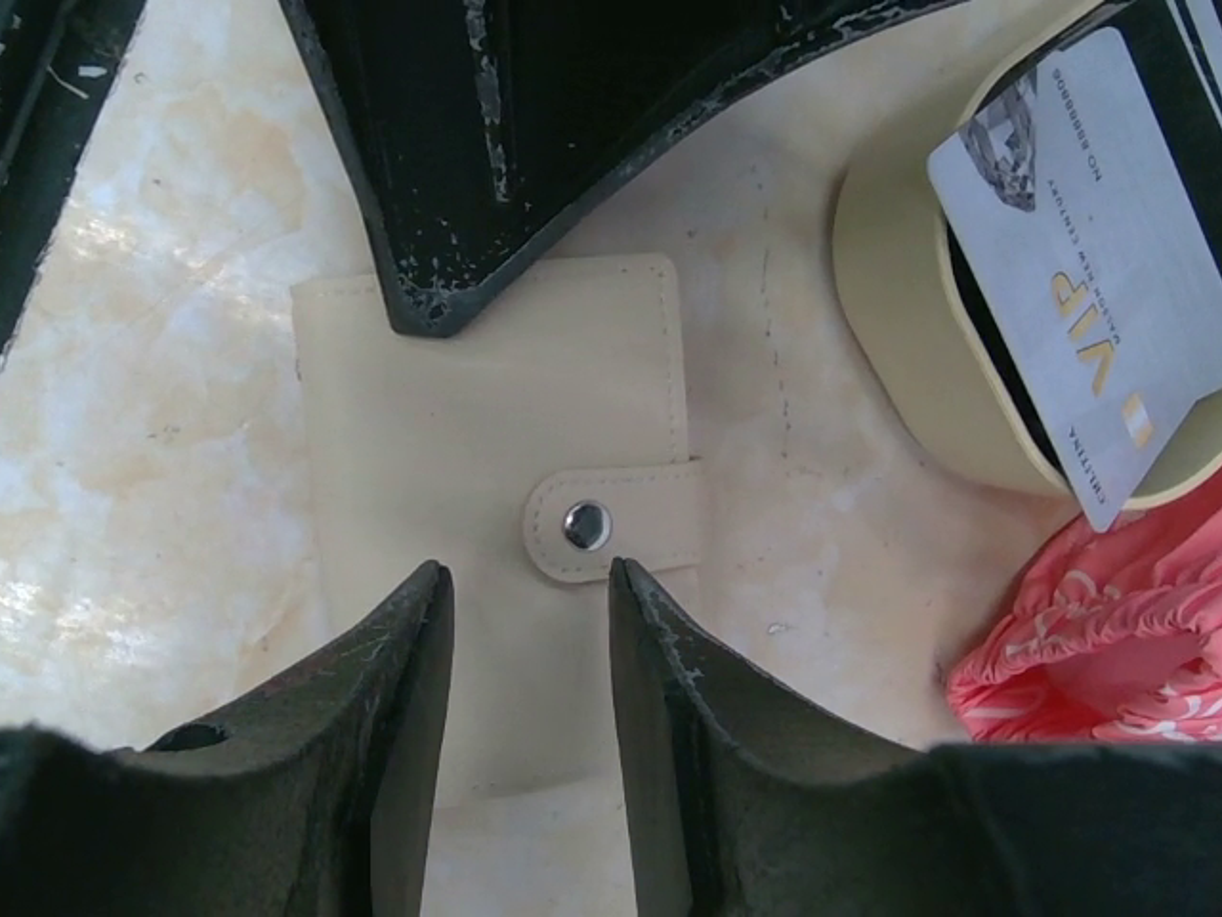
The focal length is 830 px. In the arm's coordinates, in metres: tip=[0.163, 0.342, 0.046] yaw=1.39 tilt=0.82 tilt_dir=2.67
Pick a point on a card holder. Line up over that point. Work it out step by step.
Card holder: pixel (499, 438)
Spot straight below the gripper: (501, 555)
Offset right in the picture ≈ 0.000 m
Offset up in the picture ≈ 0.024 m
Picture right, in the arm's axes = (cos(yaw), sin(yaw)) = (cos(1.39), sin(1.39)) = (0.180, 0.984)
Picture up, in the arm's axes = (-sin(yaw), cos(yaw)) = (-0.984, 0.180)
Move = offset right × picture right + offset up × picture up = 0.000 × (0.180, 0.984) + 0.024 × (-0.984, 0.180) = (-0.024, 0.004) m
Target = tip + move = (0.163, 0.342) + (-0.024, 0.004) = (0.139, 0.346) m
Length of the move = √((-0.024)² + 0.004²) = 0.024 m
Lined up already (within 0.02 m)? 0.024 ≥ 0.02, so no
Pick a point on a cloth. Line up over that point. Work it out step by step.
Cloth: pixel (1179, 631)
Spot straight below the gripper: (501, 555)
Offset right in the picture ≈ 0.121 m
Offset up in the picture ≈ -0.011 m
Picture right, in the arm's axes = (cos(yaw), sin(yaw)) = (cos(1.39), sin(1.39)) = (0.180, 0.984)
Picture up, in the arm's axes = (-sin(yaw), cos(yaw)) = (-0.984, 0.180)
Move = offset right × picture right + offset up × picture up = 0.121 × (0.180, 0.984) + (-0.011) × (-0.984, 0.180) = (0.033, 0.117) m
Target = tip + move = (0.163, 0.342) + (0.033, 0.117) = (0.196, 0.459) m
Length of the move = √(0.033² + 0.117²) = 0.122 m
Lined up already (within 0.02 m)? 0.122 ≥ 0.02, so no
